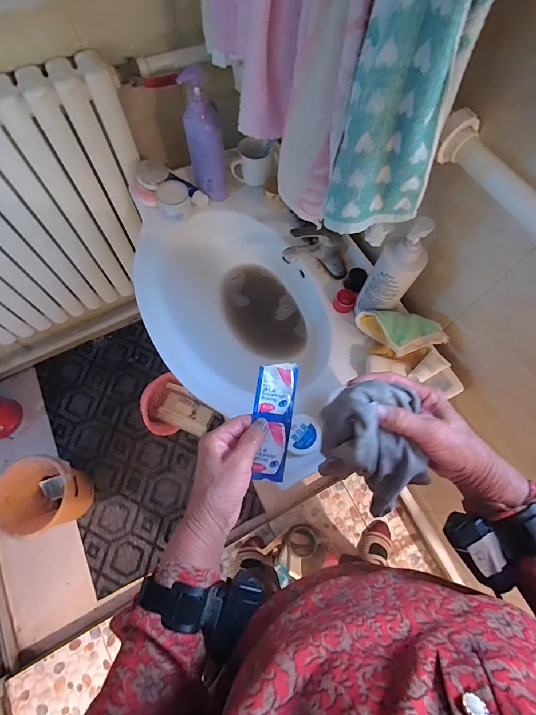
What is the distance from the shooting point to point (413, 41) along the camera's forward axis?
0.330 m

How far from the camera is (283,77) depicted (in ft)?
1.769

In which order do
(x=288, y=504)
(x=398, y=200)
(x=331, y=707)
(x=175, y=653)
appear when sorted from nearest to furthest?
(x=331, y=707), (x=175, y=653), (x=398, y=200), (x=288, y=504)

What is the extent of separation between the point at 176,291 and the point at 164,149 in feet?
1.479

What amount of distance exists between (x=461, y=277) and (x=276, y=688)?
0.627 meters

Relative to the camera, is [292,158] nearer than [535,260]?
No

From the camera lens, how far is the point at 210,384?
694 millimetres

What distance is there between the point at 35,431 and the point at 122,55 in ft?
4.551

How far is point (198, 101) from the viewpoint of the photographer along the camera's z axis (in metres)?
0.699

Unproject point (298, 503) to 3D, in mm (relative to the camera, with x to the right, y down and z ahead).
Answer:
(114, 544, 1298)

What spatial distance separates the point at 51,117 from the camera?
0.738 meters

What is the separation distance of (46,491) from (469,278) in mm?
1513

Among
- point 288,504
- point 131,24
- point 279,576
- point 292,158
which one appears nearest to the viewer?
point 292,158

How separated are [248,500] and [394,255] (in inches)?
42.00

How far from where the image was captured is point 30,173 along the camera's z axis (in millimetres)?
806

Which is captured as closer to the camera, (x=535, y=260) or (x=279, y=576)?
(x=535, y=260)

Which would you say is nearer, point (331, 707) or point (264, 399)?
point (331, 707)

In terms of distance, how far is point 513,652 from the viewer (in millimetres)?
214

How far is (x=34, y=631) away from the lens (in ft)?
3.911

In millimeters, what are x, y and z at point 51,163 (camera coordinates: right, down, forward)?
(-503, -450, 811)

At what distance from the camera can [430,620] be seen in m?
0.258

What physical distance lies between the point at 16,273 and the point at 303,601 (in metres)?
1.129

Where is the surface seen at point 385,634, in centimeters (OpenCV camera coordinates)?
(8.2, 19.5, 24.6)
